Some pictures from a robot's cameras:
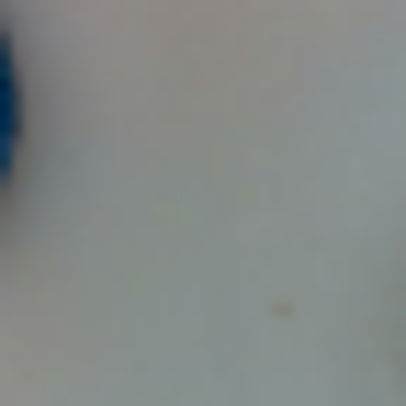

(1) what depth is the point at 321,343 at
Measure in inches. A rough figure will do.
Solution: approx. 11 inches
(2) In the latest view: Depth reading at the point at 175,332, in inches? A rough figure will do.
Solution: approx. 11 inches
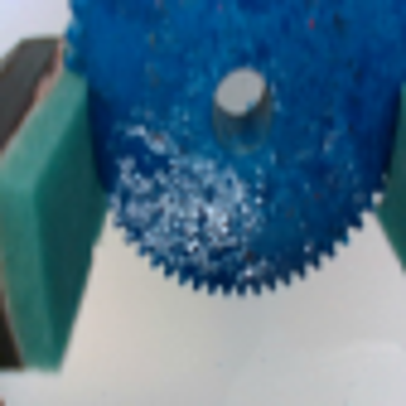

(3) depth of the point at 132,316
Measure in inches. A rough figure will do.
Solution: approx. 11 inches
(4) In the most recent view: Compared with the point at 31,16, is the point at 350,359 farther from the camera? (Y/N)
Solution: Y
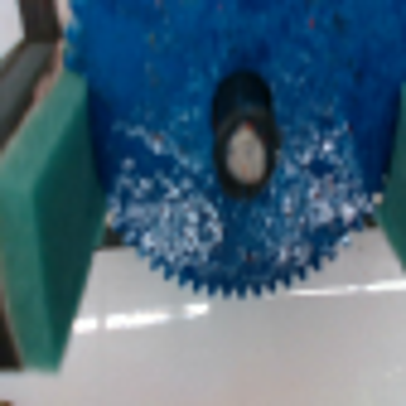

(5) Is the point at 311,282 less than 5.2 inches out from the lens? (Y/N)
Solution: N
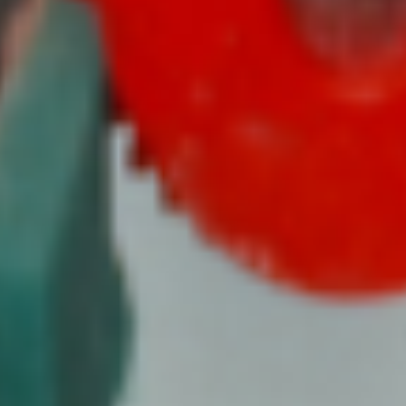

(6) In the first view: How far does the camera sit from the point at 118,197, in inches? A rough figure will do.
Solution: approx. 11 inches
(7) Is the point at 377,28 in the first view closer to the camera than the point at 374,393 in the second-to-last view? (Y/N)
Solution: Y
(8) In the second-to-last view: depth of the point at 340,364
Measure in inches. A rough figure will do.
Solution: approx. 11 inches
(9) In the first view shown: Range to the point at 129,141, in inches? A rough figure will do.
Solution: approx. 11 inches
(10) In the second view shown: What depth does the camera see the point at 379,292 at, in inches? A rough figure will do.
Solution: approx. 11 inches
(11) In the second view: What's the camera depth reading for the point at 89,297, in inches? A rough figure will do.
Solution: approx. 11 inches
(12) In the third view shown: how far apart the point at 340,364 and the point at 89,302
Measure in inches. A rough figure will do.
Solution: approx. 9 inches
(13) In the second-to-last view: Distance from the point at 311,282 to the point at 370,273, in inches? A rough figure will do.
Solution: approx. 2 inches
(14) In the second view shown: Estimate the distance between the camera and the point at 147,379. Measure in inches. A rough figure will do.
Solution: approx. 12 inches
